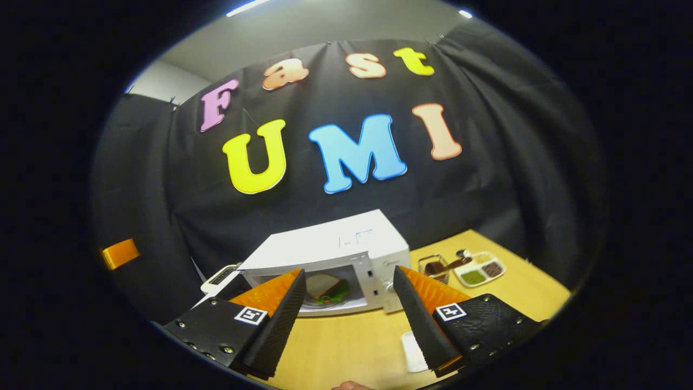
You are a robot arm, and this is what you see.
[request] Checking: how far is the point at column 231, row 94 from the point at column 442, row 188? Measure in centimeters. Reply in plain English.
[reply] The segment joining the point at column 231, row 94 and the point at column 442, row 188 has a length of 113.9 centimeters.
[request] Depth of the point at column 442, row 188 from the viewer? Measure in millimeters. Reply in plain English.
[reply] The point at column 442, row 188 is at a depth of 655 millimeters.
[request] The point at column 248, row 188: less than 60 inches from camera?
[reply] Yes
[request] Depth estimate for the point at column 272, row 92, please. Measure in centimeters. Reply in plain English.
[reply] The camera sees the point at column 272, row 92 at a depth of 57.7 centimeters.
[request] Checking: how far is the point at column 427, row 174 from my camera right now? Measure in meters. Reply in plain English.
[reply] The camera is separated from the point at column 427, row 174 by 0.658 meters.
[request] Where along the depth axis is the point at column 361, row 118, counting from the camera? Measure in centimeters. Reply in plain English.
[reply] The point at column 361, row 118 lies at roughly 63.9 centimeters from the camera.
